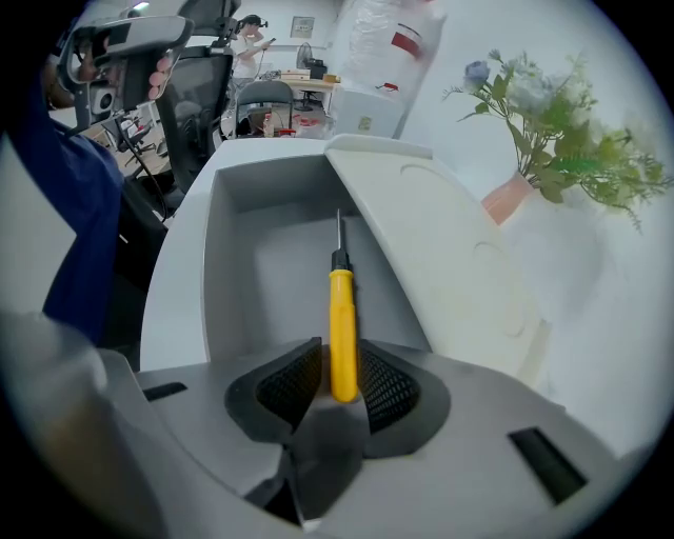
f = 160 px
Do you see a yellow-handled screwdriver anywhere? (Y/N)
Y
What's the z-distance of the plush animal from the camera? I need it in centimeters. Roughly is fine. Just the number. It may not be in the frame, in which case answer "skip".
skip
